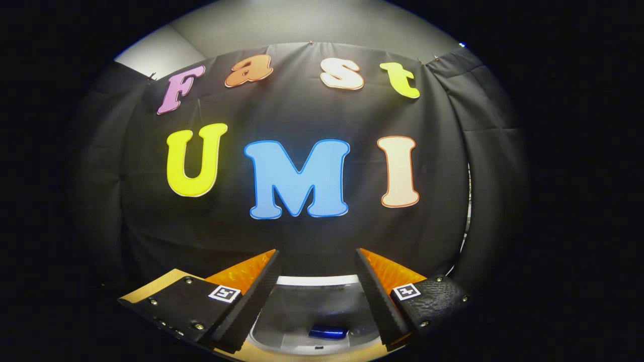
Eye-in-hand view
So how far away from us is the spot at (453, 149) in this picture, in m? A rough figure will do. Around 0.56 meters.
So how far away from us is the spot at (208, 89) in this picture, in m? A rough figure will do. Around 0.45 meters.
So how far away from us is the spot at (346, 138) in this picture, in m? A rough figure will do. Around 0.53 meters.
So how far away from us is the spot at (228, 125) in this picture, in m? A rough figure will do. Around 0.48 meters.
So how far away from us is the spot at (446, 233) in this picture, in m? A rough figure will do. Around 0.54 meters.
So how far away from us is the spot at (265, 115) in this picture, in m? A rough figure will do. Around 0.50 meters.
